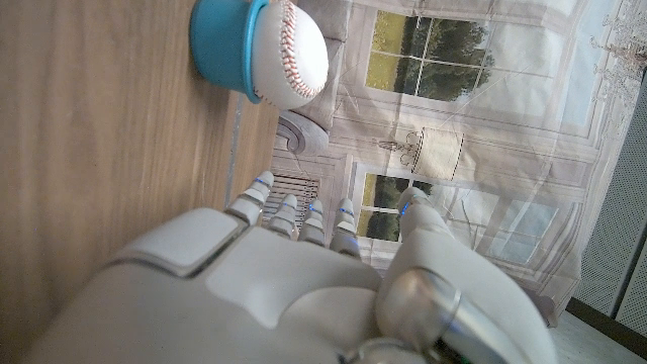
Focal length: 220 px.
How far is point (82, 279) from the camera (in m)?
0.112
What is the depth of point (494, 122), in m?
0.541
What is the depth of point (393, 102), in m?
0.545
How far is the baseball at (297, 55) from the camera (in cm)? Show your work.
Real span ≈ 5.8 cm
Opposite edges: (252, 55), (327, 55)
Span in pixels = 327 - 252 = 75 px
Depth = focal length * real span / span in pixels = 220 * 5.8 / 75 = 17.0 cm
